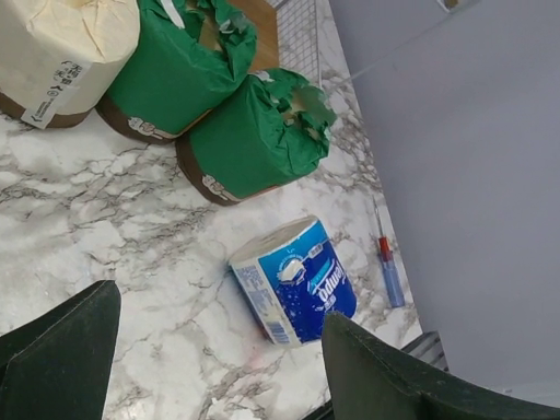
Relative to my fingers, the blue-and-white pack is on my right.
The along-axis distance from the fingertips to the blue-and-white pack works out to 0.188m.
